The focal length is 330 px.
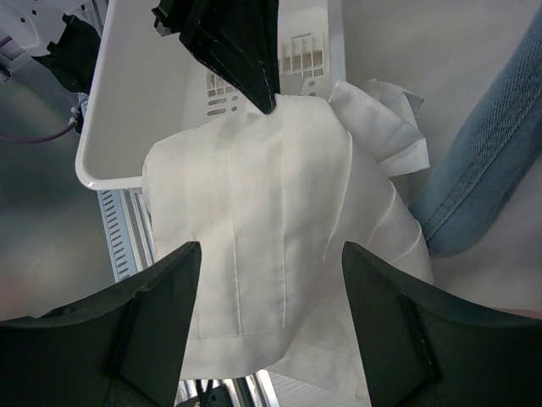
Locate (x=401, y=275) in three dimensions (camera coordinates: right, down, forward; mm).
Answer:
(40, 21, 103)

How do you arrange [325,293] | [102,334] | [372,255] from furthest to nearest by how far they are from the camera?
[325,293], [372,255], [102,334]

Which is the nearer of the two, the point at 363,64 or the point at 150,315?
the point at 150,315

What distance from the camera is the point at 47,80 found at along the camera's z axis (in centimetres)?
68.4

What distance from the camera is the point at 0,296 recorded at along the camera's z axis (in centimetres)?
54.7

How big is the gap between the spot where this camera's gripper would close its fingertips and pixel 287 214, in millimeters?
99

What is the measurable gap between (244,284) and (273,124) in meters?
0.124

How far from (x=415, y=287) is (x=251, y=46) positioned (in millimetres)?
207

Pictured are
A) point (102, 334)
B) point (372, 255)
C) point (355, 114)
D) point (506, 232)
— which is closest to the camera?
point (102, 334)

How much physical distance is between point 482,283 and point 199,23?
14.16 inches

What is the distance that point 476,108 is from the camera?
17.2cm

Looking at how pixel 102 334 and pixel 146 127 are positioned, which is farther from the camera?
pixel 146 127

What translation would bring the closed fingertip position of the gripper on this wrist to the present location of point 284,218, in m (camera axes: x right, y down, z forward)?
(0.010, -0.011, 0.098)

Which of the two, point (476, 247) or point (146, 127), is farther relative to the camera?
point (146, 127)

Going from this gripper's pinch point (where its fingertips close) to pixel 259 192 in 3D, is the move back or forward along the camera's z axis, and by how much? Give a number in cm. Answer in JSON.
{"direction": "forward", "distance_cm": 10.0}

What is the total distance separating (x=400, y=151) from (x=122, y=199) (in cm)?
43.3

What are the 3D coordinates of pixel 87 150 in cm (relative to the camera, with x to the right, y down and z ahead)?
(-19.4, -5.9, 34.2)

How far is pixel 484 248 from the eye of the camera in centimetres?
35.2

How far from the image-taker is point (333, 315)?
0.378m

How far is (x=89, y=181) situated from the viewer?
325 millimetres

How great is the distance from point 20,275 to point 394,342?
0.652m

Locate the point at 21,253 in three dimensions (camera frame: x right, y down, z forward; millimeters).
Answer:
(-434, 80, 563)

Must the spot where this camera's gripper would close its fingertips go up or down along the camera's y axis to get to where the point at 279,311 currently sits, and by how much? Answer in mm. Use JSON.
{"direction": "down", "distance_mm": 59}

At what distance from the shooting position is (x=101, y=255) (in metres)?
0.507

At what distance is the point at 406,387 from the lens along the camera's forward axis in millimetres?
81

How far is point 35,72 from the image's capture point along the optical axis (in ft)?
2.312

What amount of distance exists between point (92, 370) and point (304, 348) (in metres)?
0.348
